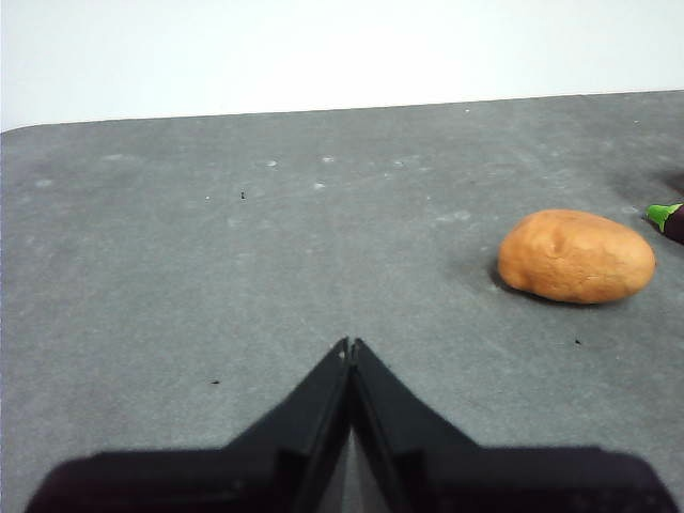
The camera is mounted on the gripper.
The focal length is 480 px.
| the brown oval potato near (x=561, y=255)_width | 6.0 centimetres |
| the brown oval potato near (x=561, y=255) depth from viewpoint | 30.3 centimetres |
